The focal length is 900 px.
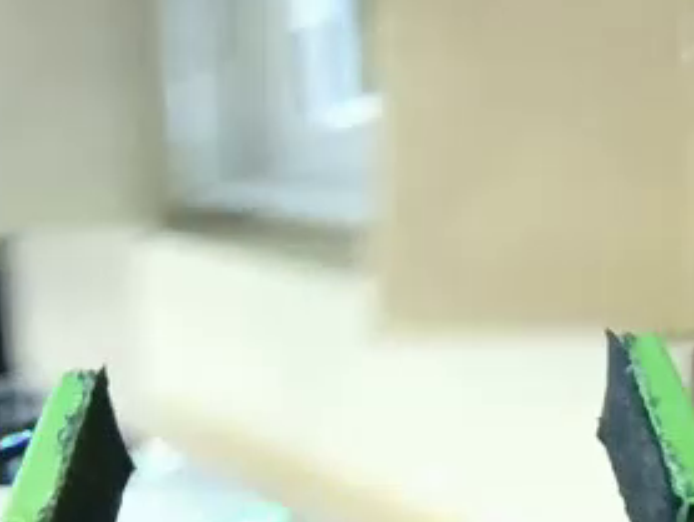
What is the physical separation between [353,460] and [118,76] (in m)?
0.28

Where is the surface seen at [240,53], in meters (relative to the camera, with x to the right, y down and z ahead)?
(-0.073, -0.142, 0.612)

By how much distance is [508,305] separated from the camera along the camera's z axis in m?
0.34

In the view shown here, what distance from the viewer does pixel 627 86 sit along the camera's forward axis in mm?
317

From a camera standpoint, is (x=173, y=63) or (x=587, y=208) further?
(x=173, y=63)

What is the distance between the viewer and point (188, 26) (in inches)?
23.16

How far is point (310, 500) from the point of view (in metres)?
0.47

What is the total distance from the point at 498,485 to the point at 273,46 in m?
0.33

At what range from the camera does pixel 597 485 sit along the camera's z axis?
0.35 meters

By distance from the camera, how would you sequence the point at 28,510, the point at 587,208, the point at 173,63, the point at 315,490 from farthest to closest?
the point at 173,63 > the point at 315,490 > the point at 587,208 > the point at 28,510

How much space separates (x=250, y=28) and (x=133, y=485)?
1.710ft

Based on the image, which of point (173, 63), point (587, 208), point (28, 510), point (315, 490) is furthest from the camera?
point (173, 63)

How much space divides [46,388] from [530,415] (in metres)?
0.67

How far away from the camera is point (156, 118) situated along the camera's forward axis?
567mm

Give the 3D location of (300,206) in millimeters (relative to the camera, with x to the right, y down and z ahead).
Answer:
(-30, -35, 586)

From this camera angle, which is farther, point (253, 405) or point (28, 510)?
point (253, 405)

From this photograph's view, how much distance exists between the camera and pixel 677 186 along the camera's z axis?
31.8 cm

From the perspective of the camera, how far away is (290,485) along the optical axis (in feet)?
1.58

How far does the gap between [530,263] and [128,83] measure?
1.053ft

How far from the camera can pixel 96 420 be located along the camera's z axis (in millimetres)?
134

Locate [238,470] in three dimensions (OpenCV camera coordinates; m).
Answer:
(-0.061, 0.121, 0.512)

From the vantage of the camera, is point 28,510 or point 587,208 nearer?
point 28,510

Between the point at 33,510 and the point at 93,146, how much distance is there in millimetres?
469
